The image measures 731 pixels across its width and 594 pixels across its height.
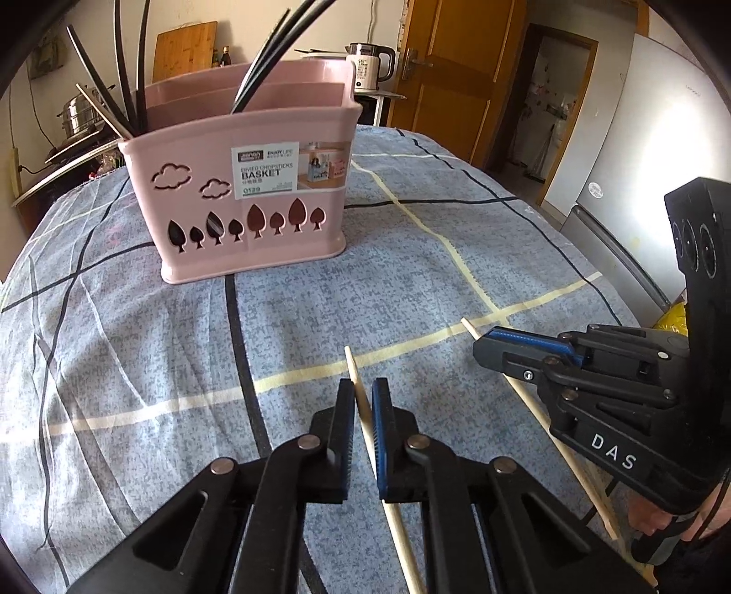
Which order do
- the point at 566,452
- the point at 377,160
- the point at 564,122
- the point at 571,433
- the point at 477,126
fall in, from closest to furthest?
the point at 571,433 < the point at 566,452 < the point at 377,160 < the point at 477,126 < the point at 564,122

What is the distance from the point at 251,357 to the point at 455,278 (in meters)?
0.15

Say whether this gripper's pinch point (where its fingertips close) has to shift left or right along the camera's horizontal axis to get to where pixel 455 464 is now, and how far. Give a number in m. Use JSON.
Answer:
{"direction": "right", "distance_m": 0.026}

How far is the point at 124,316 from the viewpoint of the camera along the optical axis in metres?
0.14

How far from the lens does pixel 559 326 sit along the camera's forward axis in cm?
18.5

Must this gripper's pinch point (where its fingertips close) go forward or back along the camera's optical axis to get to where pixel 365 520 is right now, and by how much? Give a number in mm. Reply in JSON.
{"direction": "back", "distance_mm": 32}

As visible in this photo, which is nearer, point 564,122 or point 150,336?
point 150,336

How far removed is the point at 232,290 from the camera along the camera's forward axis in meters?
0.17

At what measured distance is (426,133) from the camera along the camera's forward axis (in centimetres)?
126.1

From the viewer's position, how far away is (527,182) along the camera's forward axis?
2716mm

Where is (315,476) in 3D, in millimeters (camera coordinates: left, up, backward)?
(13, -45, -69)

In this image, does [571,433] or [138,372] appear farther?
[138,372]

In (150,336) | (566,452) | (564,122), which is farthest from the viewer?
(564,122)

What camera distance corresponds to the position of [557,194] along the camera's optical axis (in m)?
2.05

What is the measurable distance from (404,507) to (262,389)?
0.289 feet

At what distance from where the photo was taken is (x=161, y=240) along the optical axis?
0.15 metres

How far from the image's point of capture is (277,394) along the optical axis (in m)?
0.13

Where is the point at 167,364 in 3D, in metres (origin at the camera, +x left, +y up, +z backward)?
(0.106, -0.028, -0.127)

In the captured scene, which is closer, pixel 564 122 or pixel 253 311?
pixel 253 311

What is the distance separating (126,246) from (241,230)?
13.3cm

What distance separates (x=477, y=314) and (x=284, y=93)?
0.649 feet

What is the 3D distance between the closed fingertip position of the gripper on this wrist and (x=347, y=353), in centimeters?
2.2

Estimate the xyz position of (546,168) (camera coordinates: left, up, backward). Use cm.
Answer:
(-248.7, 196.3, -279.4)

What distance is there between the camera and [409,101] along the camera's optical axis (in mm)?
1074

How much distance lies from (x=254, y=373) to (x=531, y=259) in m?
0.26

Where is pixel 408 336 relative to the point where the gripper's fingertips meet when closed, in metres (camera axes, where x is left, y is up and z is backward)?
(-0.028, 0.022, -0.033)

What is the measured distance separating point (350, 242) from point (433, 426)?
0.15 metres
